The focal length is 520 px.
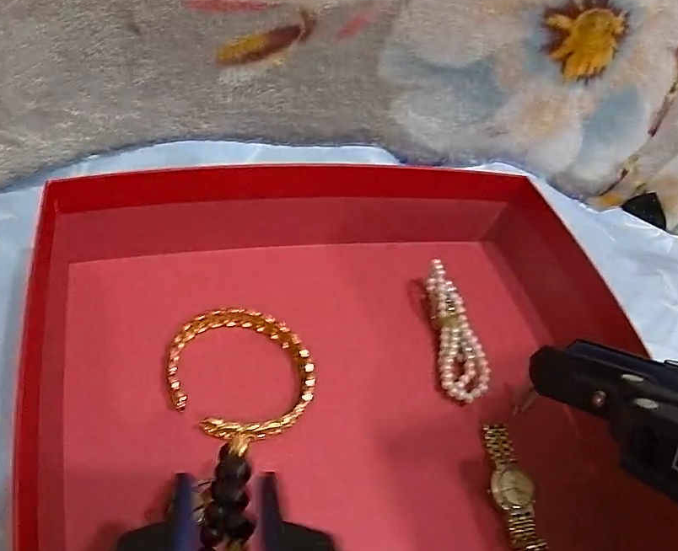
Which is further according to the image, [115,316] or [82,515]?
[115,316]

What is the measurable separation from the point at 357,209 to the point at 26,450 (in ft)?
0.607

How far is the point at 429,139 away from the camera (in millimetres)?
337

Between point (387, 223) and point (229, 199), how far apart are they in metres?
0.083

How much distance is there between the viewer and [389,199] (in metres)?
0.256

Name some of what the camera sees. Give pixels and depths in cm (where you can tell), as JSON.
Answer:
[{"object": "gold bangle", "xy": [241, 379]}, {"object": "red tray", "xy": [28, 396], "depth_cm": 12.7}, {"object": "dark bead bracelet", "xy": [226, 548]}, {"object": "gold watch", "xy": [511, 505], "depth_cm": 18.2}, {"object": "grey floral blanket", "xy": [309, 17], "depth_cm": 25.8}, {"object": "pearl strand", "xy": [452, 345]}]

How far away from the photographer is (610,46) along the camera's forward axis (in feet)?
0.937

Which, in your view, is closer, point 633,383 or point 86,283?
point 633,383

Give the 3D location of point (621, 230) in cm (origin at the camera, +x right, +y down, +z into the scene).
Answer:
(22.6, -4.2, 36.8)

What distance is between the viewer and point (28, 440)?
0.389 feet

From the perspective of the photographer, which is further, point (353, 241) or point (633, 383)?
point (353, 241)

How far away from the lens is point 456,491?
0.609 ft

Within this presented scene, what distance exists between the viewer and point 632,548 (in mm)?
183

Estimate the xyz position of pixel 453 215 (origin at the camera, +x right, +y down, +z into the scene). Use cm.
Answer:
(6.2, -3.3, 27.6)

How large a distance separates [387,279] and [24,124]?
22.8 centimetres

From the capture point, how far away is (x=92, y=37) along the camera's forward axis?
23.6 cm

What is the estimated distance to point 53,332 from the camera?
17.0cm

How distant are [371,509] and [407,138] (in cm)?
23.9
